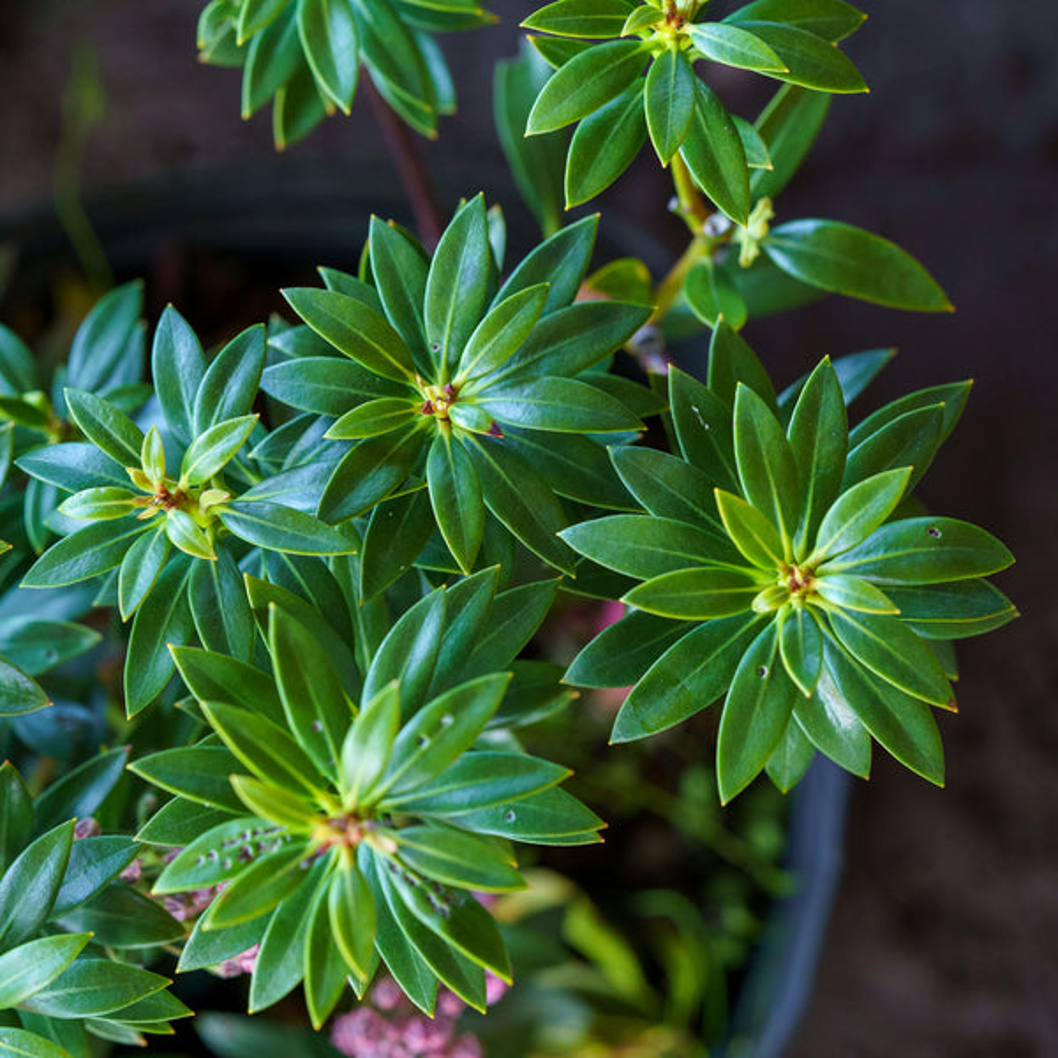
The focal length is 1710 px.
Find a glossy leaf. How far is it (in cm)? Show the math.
Position in the image: (854, 265)
Endpoints: (769, 235), (951, 305)
Size in pixels = √((951 - 769)² + (305 - 235)²) = 195 px
Real size ≈ 5.8 cm
Depth = focal length × real size / size in pixels = 1710 × 5.8 / 195 = 50.9 cm
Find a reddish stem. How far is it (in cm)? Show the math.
Position in the image: (408, 166)
Endpoints: (365, 76), (438, 240)
Size in pixels = √((438 - 365)² + (240 - 76)²) = 180 px
Real size ≈ 6.3 cm
Depth = focal length × real size / size in pixels = 1710 × 6.3 / 180 = 59.9 cm
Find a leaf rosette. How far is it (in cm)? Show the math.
Position in the image: (789, 575)
Endpoints: (729, 328), (827, 755)
Size in pixels = √((827 - 729)² + (755 - 328)²) = 438 px
Real size ≈ 11.6 cm
Depth = focal length × real size / size in pixels = 1710 × 11.6 / 438 = 45.3 cm
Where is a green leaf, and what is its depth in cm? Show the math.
Position in the image: (529, 149)
Endpoints: (512, 60), (551, 233)
Size in pixels = √((551 - 512)² + (233 - 60)²) = 177 px
Real size ≈ 6.4 cm
Depth = focal length × real size / size in pixels = 1710 × 6.4 / 177 = 61.8 cm
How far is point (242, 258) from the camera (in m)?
0.734
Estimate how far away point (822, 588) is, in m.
0.447
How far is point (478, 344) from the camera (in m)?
0.457
